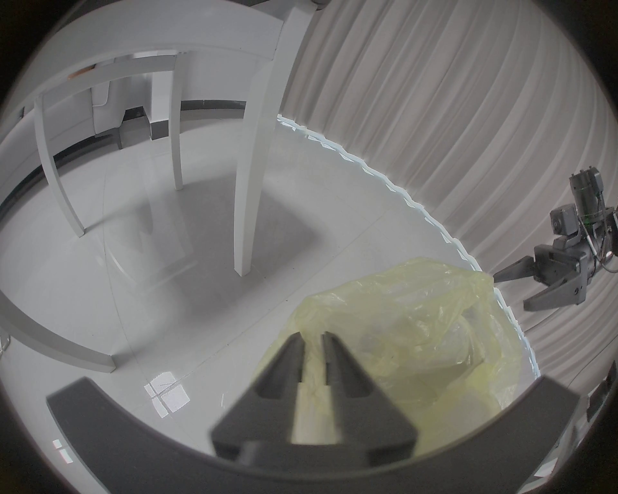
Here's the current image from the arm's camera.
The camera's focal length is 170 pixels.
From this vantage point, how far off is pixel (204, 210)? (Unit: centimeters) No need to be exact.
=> Estimated at 42 cm.
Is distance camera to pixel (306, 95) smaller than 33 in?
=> No
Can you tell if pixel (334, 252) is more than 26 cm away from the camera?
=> Yes
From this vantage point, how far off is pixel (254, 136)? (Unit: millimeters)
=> The camera is 145 mm from pixel (254, 136).
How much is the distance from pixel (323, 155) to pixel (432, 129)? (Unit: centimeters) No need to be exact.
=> ~77 cm
